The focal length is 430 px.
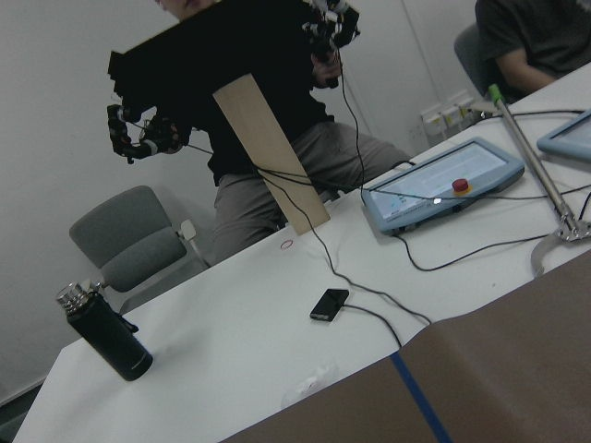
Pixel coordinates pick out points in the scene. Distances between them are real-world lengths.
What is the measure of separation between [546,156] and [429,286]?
13.92 inches

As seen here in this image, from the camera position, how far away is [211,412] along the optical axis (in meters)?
0.61

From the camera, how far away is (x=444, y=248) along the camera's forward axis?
2.212ft

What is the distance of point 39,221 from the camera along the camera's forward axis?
2148 mm

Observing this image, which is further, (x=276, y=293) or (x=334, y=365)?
(x=276, y=293)

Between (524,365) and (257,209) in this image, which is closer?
(524,365)

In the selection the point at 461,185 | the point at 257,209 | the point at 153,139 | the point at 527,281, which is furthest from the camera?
the point at 257,209

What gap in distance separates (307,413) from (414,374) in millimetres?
120

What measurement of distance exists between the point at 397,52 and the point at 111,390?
2.02 metres

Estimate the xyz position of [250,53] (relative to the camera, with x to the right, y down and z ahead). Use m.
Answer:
(-0.098, -0.370, 0.935)

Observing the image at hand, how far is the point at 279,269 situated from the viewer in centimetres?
87.0

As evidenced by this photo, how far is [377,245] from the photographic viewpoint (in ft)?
2.55

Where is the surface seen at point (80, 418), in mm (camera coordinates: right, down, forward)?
(-384, 349, 763)

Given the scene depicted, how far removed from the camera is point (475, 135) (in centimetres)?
93.7

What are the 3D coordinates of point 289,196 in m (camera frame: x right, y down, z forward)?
(-0.013, -0.058, 0.916)

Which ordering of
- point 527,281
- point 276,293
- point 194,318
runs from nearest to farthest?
point 527,281 → point 276,293 → point 194,318

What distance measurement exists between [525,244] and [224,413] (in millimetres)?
477

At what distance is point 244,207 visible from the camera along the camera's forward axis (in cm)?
127.5

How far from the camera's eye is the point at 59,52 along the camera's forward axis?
1.90m

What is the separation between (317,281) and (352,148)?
2.091ft

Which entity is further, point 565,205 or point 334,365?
point 565,205

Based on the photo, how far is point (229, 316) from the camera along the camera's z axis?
2.673ft

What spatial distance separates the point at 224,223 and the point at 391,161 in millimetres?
529
